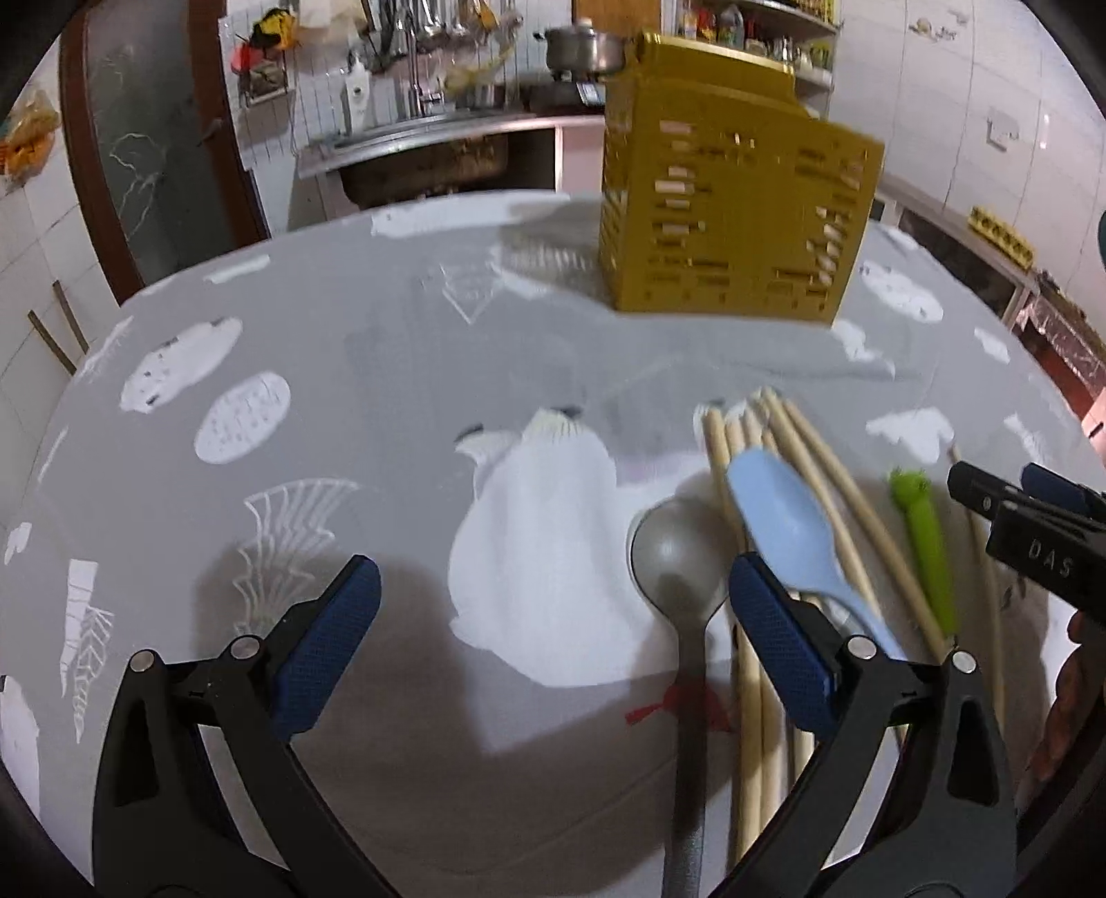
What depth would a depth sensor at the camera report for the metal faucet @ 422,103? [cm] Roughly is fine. 100 centimeters
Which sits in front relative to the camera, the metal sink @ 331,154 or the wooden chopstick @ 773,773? The wooden chopstick
